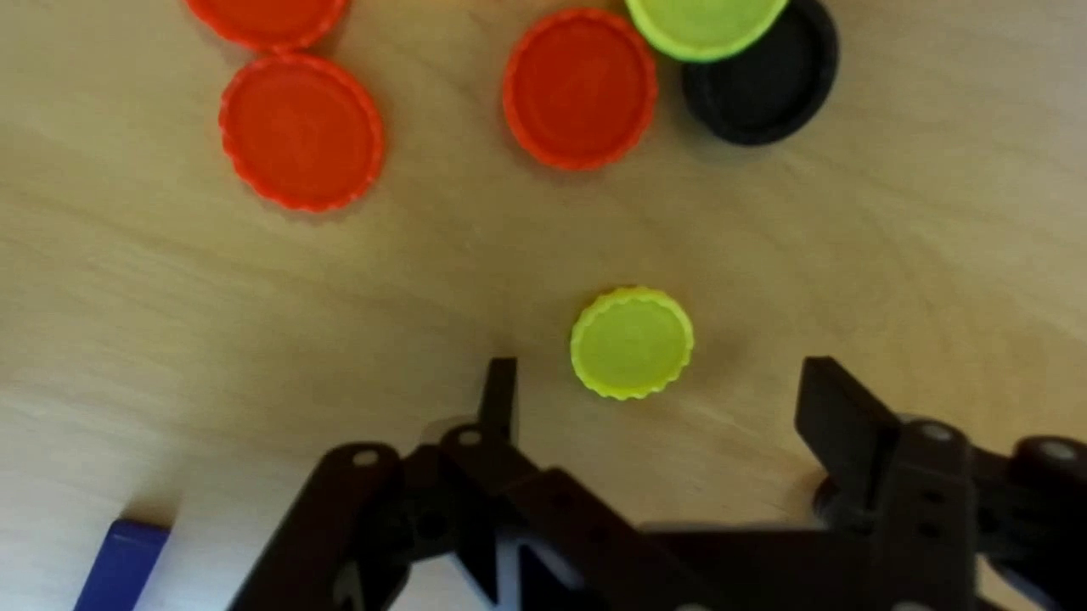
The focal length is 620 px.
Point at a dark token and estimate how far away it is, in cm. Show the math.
Pixel: (764, 81)
Edges: (700, 121), (838, 39)
Size in pixels = √((838 - 700)² + (121 - 39)²) = 161 px
True size ≈ 3.1 cm
Depth = focal length · true size / size in pixels = 620 · 3.1 / 161 = 11.9 cm
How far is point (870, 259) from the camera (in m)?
0.158
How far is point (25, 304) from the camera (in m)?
0.144
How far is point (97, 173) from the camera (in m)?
0.131
